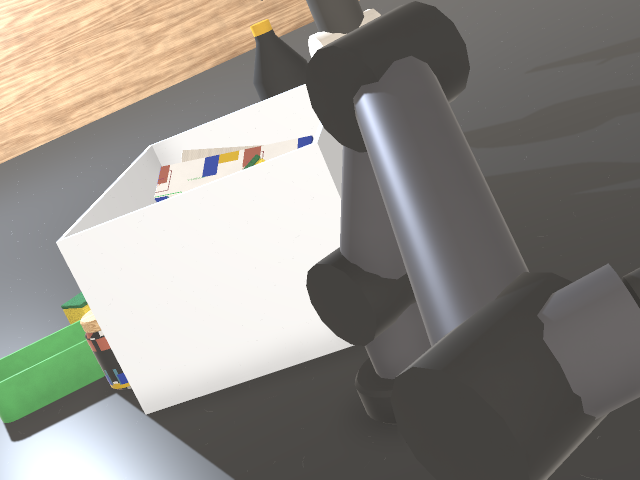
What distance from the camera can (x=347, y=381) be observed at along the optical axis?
98.3 cm

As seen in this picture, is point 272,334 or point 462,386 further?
point 272,334

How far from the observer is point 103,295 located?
1.061 metres

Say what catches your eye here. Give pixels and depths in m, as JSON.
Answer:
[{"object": "bin", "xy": [47, 373], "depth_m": 1.256}]

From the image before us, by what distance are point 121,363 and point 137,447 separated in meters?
0.100

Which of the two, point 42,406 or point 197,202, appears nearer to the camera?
point 197,202

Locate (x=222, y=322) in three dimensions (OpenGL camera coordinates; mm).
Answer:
(-105, -88, -1060)

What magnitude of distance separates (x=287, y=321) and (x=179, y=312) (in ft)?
0.383

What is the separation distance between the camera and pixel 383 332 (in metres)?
0.852

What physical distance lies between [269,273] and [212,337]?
10.0 centimetres

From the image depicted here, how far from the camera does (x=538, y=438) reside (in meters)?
0.439

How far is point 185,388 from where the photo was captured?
3.583 feet

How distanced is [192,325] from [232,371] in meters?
0.068

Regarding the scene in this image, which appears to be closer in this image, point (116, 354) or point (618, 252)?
point (618, 252)

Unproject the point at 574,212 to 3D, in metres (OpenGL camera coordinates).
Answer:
(0.297, 0.032, -1.154)

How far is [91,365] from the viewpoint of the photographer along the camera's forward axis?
127.0cm

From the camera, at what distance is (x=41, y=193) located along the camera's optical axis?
2969 millimetres

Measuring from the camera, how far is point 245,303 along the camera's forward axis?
3.446 feet
